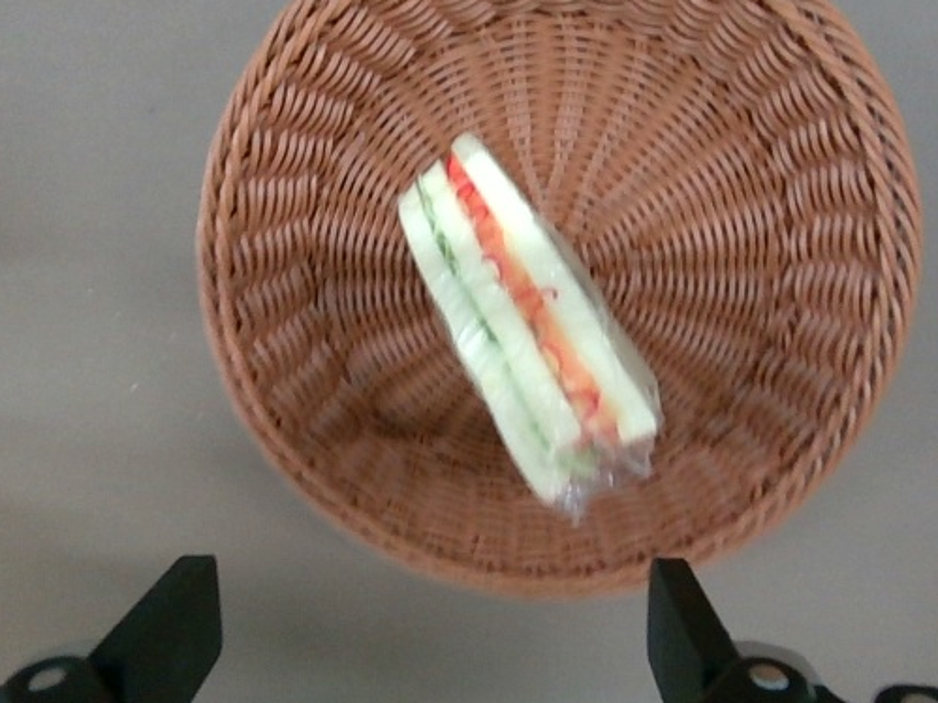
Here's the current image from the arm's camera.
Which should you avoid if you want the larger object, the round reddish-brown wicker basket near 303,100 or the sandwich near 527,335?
the sandwich
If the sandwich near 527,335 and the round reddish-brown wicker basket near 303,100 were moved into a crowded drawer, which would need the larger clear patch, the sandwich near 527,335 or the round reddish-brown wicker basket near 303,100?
the round reddish-brown wicker basket
